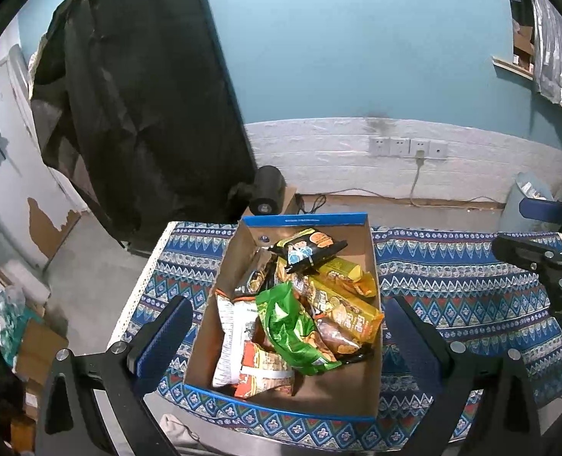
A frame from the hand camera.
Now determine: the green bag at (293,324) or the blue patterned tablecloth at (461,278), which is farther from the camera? The blue patterned tablecloth.
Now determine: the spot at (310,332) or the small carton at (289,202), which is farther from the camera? The small carton at (289,202).
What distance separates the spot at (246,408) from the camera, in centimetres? 27.3 cm.
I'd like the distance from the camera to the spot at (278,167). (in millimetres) 1033 mm.
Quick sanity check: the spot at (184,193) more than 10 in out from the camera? Yes.
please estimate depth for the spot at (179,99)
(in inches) 21.3 in.
